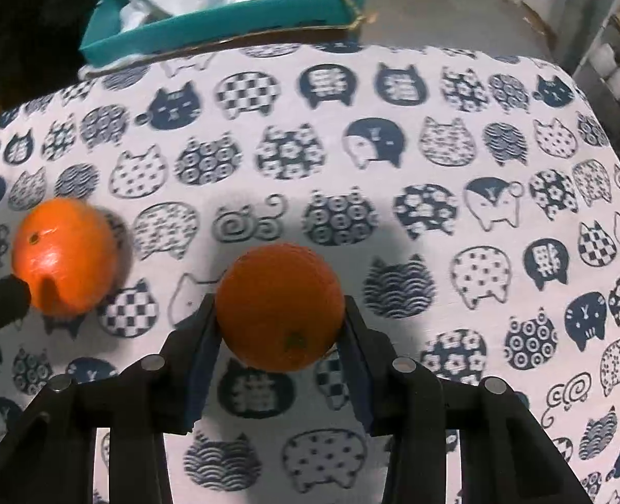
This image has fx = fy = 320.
1. Which has more distance from the camera: pixel <329, 107> or the larger orange at <66, 256>?
Pixel <329, 107>.
2. Looking from the camera, how much further away is the table at <447, 159> than pixel <211, 475>?
Approximately 5.5 centimeters.
3. depth of the small orange at <278, 305>
Approximately 9.1 centimeters.
4. What's the spatial distance between the larger orange at <66, 256> and the small orange at <278, 305>?
Approximately 10.7 centimeters.
5. is pixel <333, 432> behind pixel <367, 289> depth-wise
No.
6. I want the one farther from the camera, pixel <465, 363> or pixel <250, 192>.
Pixel <250, 192>.
7. How far does pixel <367, 289> sit from the table at <447, 159>?
Approximately 9.9 centimeters.
8. What's the distance to pixel <22, 232> from the camera position?
Approximately 11.3 centimeters.
